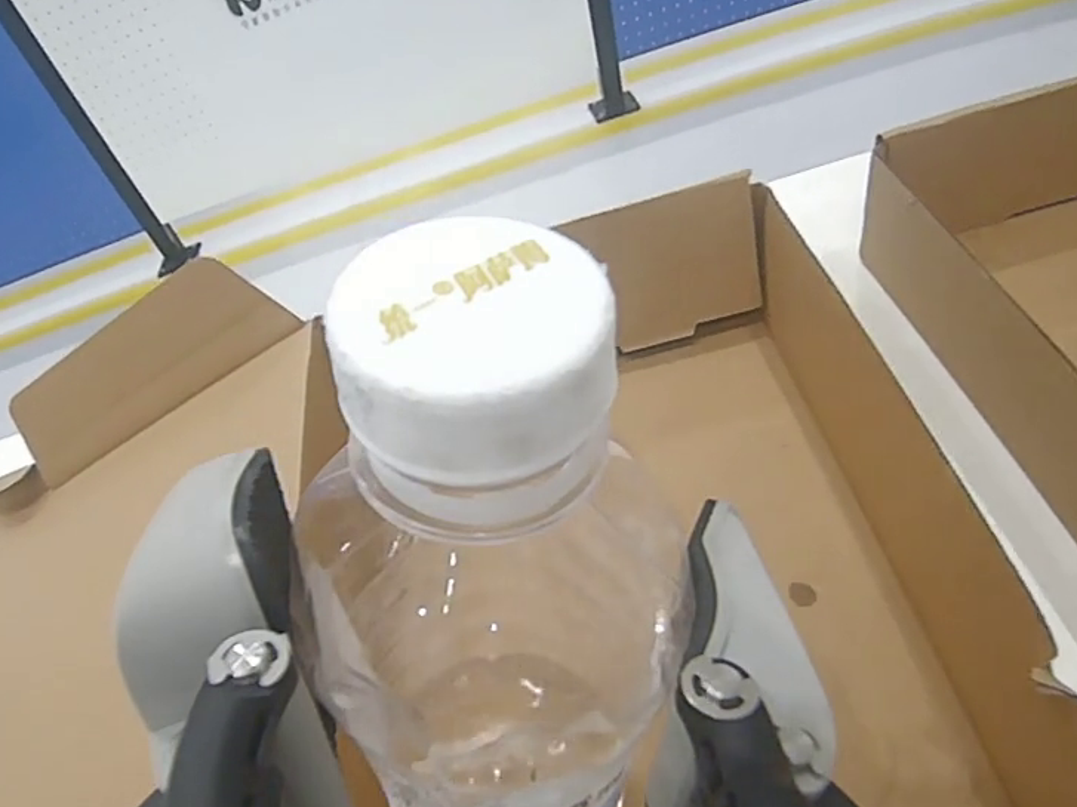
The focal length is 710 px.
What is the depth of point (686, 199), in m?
0.32
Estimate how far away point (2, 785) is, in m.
0.28
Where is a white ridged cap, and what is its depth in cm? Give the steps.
Location: (467, 332)
Edges: (330, 355), (614, 347)
Size in pixels = √((614 − 330)² + (355 − 347)²) = 284 px
True size ≈ 3.3 cm
Distance = focal length × true size / size in pixels = 710 × 3.3 / 284 = 8.2 cm
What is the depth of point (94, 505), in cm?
37.0
